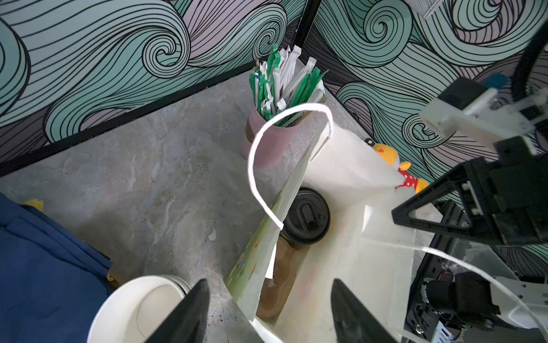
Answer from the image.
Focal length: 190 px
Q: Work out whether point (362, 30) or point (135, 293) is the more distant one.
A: Point (362, 30).
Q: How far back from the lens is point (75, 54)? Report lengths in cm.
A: 32.8cm.
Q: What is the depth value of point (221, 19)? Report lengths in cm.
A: 46.3cm.
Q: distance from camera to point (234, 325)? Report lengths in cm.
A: 35.2cm.
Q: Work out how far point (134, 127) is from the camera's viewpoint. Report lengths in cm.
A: 43.5cm.
